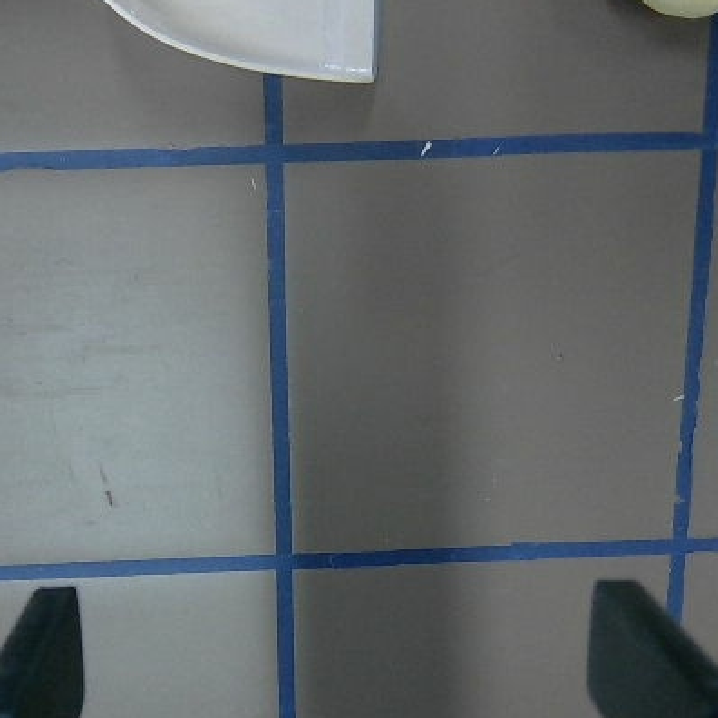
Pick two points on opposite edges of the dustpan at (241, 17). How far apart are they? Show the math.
Physical size ≈ 13.0 cm
Endpoints: (124, 17), (376, 17)
Size in pixels = 376 − 124 = 252 px
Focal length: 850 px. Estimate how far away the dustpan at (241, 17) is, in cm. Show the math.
Depth = focal length × physical size ÷ size in pixels = 850 × 13.0 ÷ 252 = 43.8 cm
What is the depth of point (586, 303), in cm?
47.9
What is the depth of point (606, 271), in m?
0.47
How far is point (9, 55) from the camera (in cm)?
44.7
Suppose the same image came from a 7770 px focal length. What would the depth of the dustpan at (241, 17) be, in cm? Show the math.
Depth = focal length × physical size ÷ size in pixels = 7770 × 13.0 ÷ 252 = 400.8 cm
